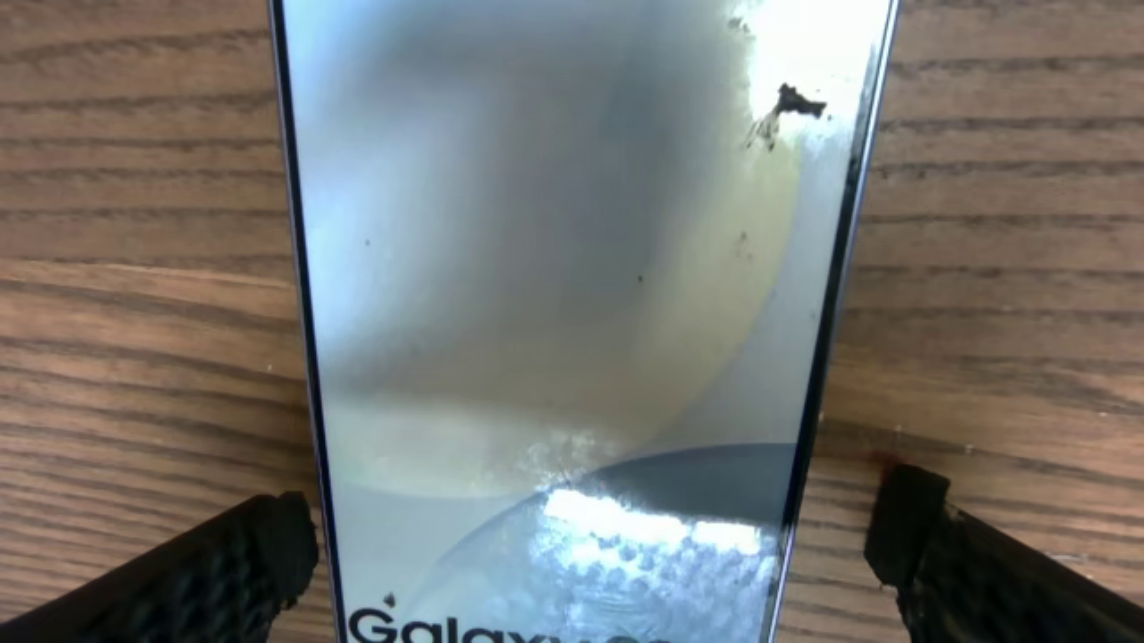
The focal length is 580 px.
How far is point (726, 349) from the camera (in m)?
0.08
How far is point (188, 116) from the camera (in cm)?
8.5
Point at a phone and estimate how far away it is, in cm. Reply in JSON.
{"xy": [578, 161], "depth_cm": 7.3}
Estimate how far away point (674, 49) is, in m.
0.07
